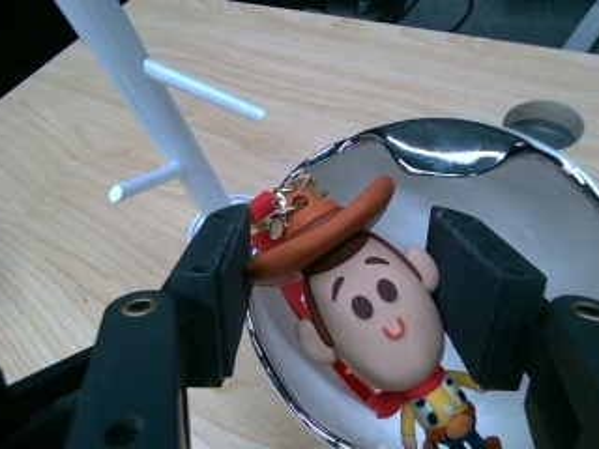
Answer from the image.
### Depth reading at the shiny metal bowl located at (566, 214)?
About 14.1 cm.

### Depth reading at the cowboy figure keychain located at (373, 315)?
About 8.6 cm.

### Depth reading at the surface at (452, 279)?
About 9.0 cm.

